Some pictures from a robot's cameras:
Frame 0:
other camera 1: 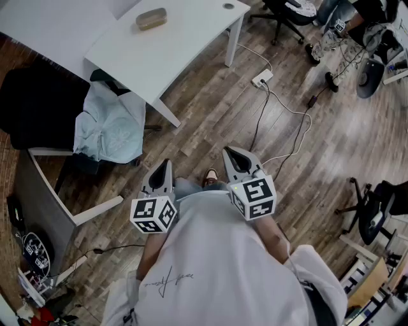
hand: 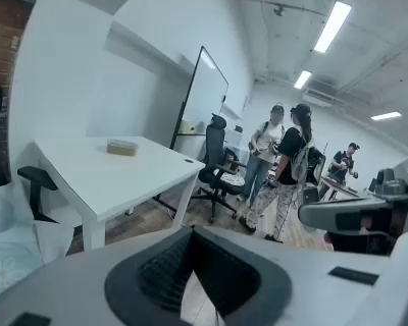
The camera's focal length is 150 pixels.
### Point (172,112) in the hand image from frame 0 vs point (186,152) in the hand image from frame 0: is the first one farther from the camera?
nope

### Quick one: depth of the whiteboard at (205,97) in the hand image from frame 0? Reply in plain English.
The whiteboard at (205,97) in the hand image from frame 0 is at a depth of 5.5 feet.

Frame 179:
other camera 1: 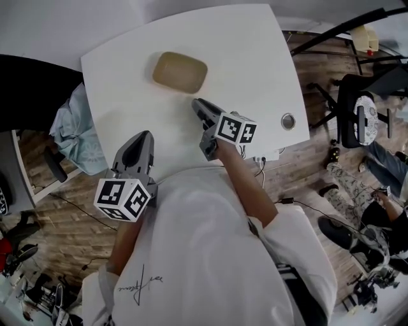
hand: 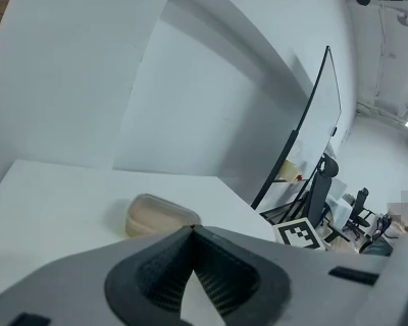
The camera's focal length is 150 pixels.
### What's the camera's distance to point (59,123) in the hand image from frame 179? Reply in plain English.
The z-distance from the camera to point (59,123) in the hand image from frame 179 is 1.0 feet.

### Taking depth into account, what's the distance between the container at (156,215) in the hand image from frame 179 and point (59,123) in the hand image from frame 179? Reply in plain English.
The straight-line distance between the container at (156,215) in the hand image from frame 179 and point (59,123) in the hand image from frame 179 is 1.2 feet.

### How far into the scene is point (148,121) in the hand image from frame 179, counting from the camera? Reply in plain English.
The camera's distance to point (148,121) in the hand image from frame 179 comes out to 2.1 feet.

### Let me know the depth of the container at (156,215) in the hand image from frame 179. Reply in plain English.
From where the picture was taken, the container at (156,215) in the hand image from frame 179 is about 1.2 feet away.

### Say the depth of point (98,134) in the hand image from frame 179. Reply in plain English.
The estimated depth of point (98,134) in the hand image from frame 179 from the camera is 1.2 feet.

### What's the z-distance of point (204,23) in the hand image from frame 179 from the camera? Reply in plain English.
The camera is separated from point (204,23) in the hand image from frame 179 by 1.7 feet.

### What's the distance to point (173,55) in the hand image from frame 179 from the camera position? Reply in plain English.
Measured from the camera, point (173,55) in the hand image from frame 179 is 1.8 feet away.

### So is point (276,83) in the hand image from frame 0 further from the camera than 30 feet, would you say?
nope

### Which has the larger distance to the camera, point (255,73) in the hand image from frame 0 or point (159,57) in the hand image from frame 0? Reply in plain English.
Of point (255,73) in the hand image from frame 0 and point (159,57) in the hand image from frame 0, the one with the larger depth is point (255,73) in the hand image from frame 0.

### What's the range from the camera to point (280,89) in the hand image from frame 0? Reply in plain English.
Point (280,89) in the hand image from frame 0 is at a depth of 14.9 feet.

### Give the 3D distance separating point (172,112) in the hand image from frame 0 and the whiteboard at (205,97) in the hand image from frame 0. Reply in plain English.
A string stretched from point (172,112) in the hand image from frame 0 to the whiteboard at (205,97) in the hand image from frame 0 would measure 1.4 feet.

